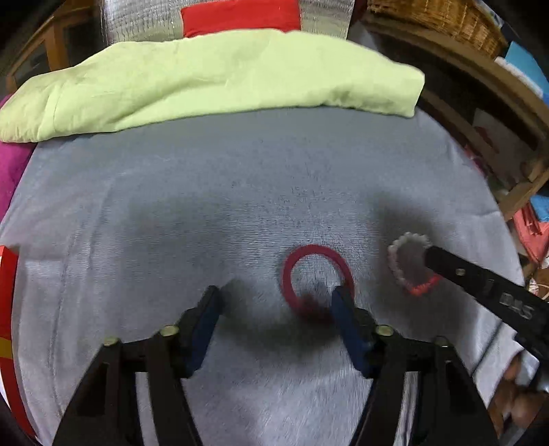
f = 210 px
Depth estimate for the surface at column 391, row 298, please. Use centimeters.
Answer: 13.1
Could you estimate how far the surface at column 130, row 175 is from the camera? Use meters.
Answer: 0.176
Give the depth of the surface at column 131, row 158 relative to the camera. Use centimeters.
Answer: 18.9
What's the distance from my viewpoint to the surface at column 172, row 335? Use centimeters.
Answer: 7.0
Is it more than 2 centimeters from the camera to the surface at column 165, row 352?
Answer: Yes.
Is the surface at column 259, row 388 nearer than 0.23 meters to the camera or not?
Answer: Yes.
